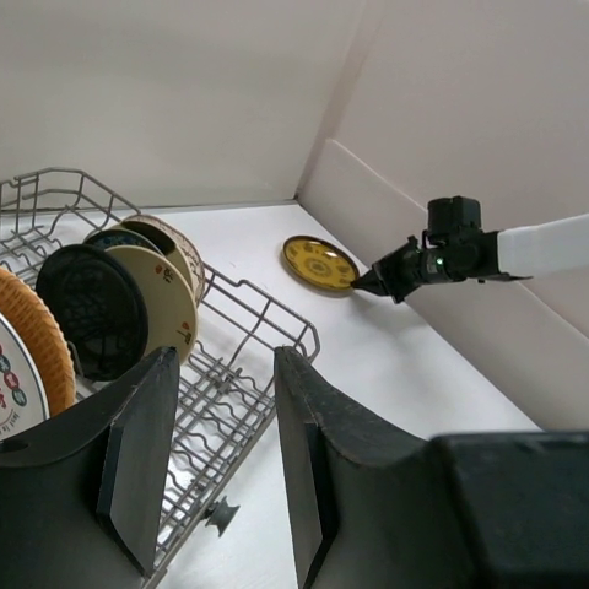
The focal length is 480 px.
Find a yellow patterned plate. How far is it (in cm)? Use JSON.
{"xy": [325, 266], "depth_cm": 88.6}
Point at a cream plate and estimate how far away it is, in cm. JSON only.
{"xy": [161, 282], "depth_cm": 50.6}
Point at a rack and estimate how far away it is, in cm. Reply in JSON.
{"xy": [11, 221], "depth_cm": 67.8}
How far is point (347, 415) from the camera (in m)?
0.088
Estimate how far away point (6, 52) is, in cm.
57.2
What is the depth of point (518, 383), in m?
0.808
